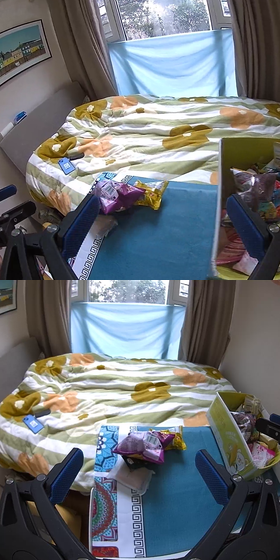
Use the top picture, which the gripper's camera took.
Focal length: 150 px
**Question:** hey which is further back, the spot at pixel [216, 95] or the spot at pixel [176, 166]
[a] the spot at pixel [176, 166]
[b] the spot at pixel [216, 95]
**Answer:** b

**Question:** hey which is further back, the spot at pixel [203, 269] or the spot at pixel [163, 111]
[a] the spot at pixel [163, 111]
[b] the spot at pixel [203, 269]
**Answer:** a

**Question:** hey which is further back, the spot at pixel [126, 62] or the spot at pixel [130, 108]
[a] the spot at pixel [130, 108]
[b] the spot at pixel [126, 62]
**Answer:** b

